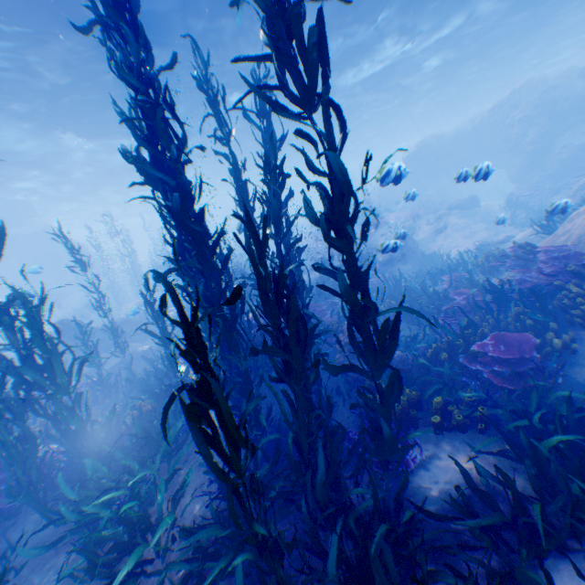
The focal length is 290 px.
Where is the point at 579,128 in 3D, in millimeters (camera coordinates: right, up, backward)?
(19441, 11096, -19781)

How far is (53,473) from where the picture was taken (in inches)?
232

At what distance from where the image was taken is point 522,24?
61.9 feet

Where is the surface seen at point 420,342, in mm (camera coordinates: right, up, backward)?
(3552, -1388, -8148)

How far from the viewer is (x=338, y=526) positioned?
11.0 ft

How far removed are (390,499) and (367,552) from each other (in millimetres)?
1335

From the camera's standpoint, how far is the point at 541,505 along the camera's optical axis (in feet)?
9.66

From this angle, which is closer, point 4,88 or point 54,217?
point 4,88

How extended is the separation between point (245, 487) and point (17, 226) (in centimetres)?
3514

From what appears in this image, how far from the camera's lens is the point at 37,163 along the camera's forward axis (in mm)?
20828

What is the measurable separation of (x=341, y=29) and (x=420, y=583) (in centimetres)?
1964

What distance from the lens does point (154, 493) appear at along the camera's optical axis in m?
4.63

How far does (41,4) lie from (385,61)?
18.1m

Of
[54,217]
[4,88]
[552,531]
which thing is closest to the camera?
[552,531]

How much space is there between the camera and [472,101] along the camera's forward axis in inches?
1395

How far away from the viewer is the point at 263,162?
4625 millimetres

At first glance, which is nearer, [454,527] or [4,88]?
[454,527]

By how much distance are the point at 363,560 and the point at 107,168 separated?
31370 mm

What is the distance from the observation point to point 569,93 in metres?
19.8

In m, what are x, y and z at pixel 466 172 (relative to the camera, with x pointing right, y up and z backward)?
(4.60, 3.18, -7.73)

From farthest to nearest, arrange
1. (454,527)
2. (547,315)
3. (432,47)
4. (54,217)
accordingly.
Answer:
(54,217), (432,47), (547,315), (454,527)

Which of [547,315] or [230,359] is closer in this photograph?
[230,359]

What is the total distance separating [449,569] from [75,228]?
216 ft
